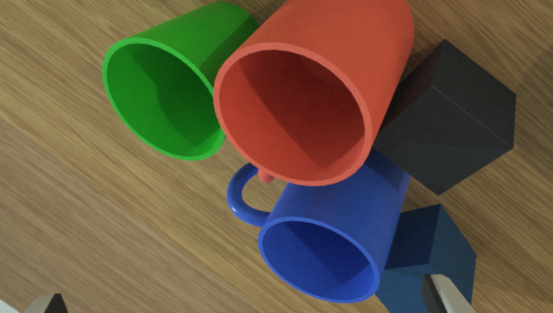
### between pixel (68,213) and the block at (447,120) which is further from camera
pixel (68,213)

### Which lies at the greater depth: pixel (96,19) or the mug at (304,96)?
Pixel (96,19) lies farther out.

### What's the camera depth reading for the cup at (171,85)?
27.7 centimeters or so.

### Tell me how far into the scene pixel (69,199) sits, measured from the camera.
The depth is 207.6 centimeters.

### I need to know if pixel (98,235) is closer than 100 centimeters to the camera.
no

### What is the true 3D distance from the cup at (171,85) to the block at (447,120)?
The distance is about 16.6 centimeters.

